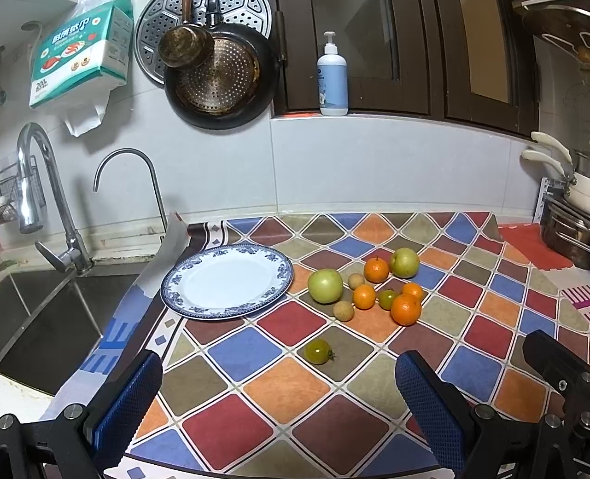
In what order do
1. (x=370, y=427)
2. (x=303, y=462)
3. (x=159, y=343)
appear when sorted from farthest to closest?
1. (x=159, y=343)
2. (x=370, y=427)
3. (x=303, y=462)

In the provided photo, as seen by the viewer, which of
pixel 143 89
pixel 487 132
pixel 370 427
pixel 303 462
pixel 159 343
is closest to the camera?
pixel 303 462

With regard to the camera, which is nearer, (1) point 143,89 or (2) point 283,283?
(2) point 283,283

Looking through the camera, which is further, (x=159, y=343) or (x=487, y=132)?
(x=487, y=132)

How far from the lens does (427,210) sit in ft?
1.966

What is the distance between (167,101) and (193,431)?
58.7 cm

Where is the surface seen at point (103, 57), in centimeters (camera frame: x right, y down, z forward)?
(-33.9, -35.2, 35.2)

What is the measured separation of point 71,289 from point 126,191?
0.885 ft

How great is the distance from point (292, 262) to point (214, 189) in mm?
243

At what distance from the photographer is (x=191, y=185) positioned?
59.0 cm

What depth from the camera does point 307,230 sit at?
0.598m

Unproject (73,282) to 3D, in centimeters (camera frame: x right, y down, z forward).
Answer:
(-52.9, 8.8, 52.1)

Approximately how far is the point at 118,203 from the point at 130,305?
32.1 cm

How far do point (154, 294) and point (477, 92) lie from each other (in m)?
0.871

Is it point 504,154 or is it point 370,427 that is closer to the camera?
point 370,427

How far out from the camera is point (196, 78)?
45.0 centimetres

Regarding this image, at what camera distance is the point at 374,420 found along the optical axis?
22.2 centimetres

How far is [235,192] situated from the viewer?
23.63 inches

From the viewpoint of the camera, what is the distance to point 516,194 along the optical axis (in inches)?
23.20

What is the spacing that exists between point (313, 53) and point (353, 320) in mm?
551

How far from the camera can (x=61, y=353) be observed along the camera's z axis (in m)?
0.322

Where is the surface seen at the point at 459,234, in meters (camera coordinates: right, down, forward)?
(0.380, -0.020, 0.577)

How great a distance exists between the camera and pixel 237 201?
610 mm
